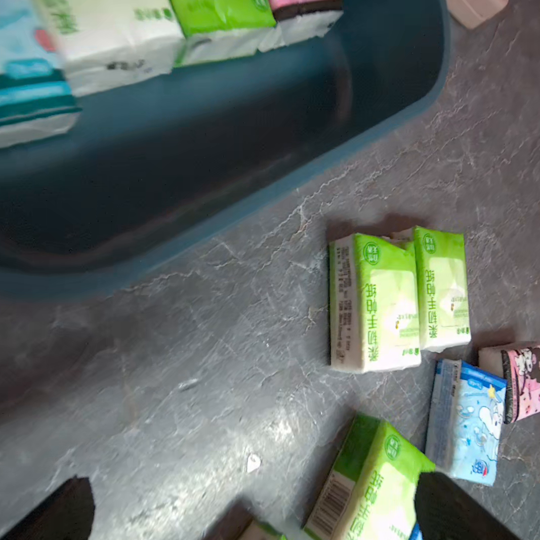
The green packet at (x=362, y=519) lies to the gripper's right.
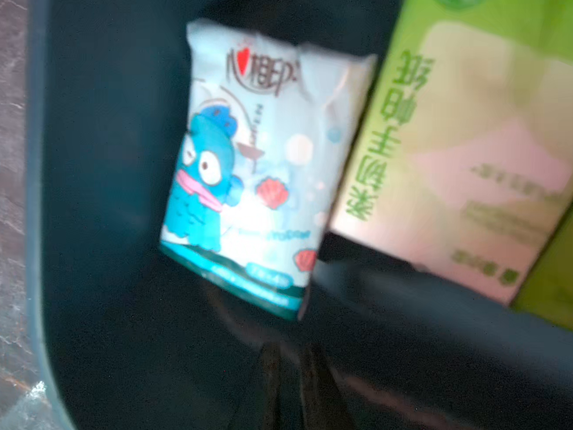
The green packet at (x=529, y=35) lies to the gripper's right.
